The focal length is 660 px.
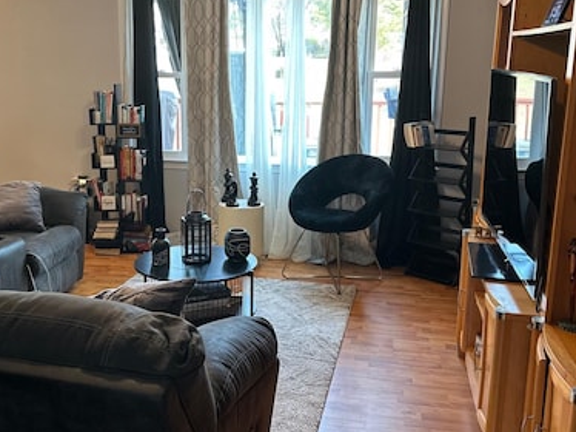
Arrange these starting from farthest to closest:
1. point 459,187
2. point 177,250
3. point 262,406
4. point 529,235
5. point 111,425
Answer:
point 459,187 → point 177,250 → point 529,235 → point 262,406 → point 111,425

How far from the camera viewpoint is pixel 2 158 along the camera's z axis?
19.0 feet

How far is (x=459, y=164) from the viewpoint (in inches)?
195

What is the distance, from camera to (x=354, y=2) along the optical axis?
484 cm

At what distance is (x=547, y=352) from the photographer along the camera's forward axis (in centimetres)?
215

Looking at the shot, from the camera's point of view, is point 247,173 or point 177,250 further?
point 247,173

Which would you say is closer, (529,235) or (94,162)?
(529,235)

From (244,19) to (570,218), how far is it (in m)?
3.57

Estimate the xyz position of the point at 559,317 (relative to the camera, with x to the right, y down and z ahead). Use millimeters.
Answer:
(884, 328, 2269)

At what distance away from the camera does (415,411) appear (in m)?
3.07

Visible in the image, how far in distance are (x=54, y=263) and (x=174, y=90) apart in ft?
6.66

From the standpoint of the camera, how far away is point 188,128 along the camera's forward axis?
5.30 meters

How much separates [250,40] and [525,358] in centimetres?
341

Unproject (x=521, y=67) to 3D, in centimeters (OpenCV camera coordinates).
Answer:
(115, -74, 336)

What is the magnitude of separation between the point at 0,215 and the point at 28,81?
2.00 m

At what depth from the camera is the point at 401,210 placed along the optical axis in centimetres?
510

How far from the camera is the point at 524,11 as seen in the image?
3.34 m

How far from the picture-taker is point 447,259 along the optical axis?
4.85 meters

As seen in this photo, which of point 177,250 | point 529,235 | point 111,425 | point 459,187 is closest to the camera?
point 111,425

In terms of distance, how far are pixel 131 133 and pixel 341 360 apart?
8.55 ft

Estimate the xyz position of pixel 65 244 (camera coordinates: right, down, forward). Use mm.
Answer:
(-1447, 186, 4200)

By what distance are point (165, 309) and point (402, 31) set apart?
3757 mm

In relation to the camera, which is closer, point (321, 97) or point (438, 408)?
point (438, 408)
